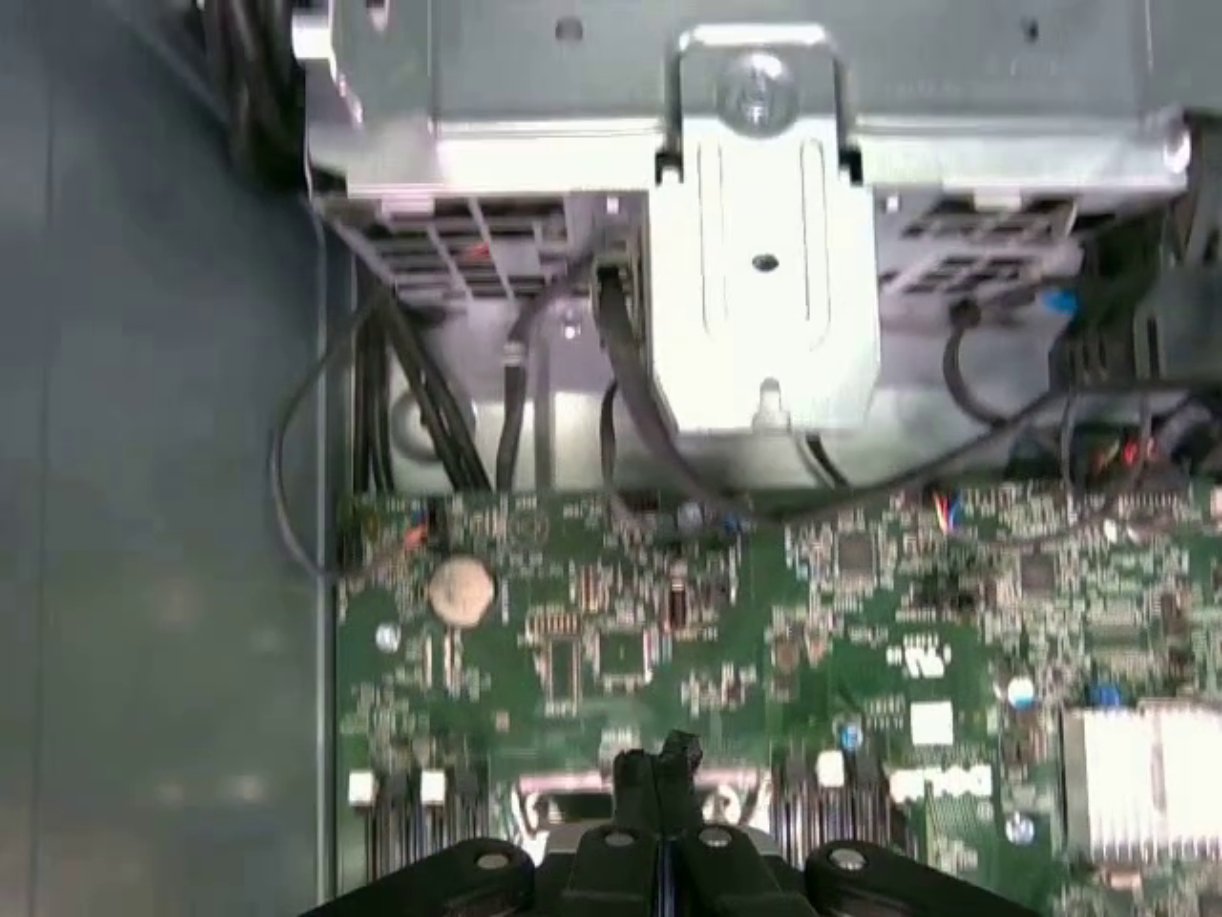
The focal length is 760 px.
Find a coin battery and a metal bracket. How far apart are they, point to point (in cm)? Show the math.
Coin battery: pixel (461, 591), depth ≈ 23.0 cm
Metal bracket: pixel (764, 287), depth ≈ 16.0 cm
Gap in the image plane ≈ 10.9 cm
Depth gap = 23.0 − 16.0 = 7.0 cm
Total distance = √(gap in the image plane² + depth gap²) = √(10.9² + 7.0²) = 13.0 cm
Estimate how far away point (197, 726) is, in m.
0.157
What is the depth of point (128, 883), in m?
0.132
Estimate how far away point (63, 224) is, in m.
0.123
